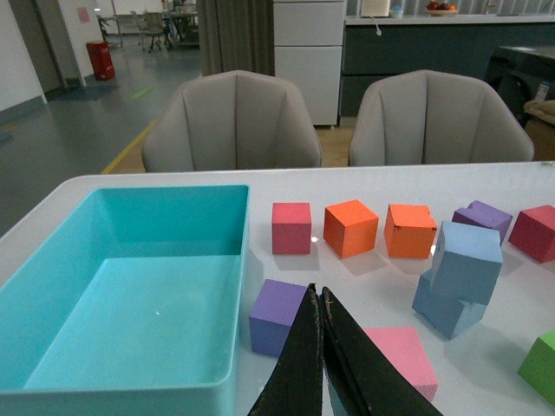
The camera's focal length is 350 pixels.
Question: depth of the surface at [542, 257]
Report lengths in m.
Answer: approximately 0.504 m

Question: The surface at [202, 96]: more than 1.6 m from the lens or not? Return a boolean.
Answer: false

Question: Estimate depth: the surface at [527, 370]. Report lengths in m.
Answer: approximately 0.351 m

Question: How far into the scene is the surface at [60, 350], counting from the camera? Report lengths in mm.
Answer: approximately 395 mm

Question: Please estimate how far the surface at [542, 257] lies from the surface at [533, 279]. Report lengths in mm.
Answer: approximately 45 mm

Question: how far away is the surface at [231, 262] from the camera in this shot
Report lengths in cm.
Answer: approximately 52.3 cm

